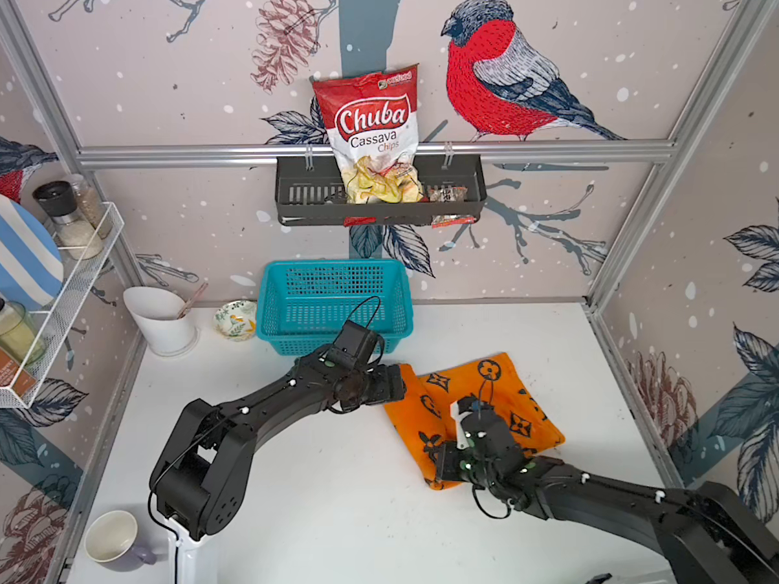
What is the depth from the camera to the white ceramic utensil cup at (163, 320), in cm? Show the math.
Opposite edges: (146, 287), (180, 352)
Physical span ≈ 16.6 cm
Apparent span = √((180 − 146)² + (352 − 287)²) = 73 px
Focal length ≈ 470 px
Depth = focal length × physical span ÷ apparent span = 470 × 16.6 ÷ 73 = 106.9 cm
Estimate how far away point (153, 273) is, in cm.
121.4
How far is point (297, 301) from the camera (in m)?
1.237
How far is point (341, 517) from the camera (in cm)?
87.9
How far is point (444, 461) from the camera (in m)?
0.805
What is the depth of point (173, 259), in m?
1.190
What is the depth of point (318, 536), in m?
0.861
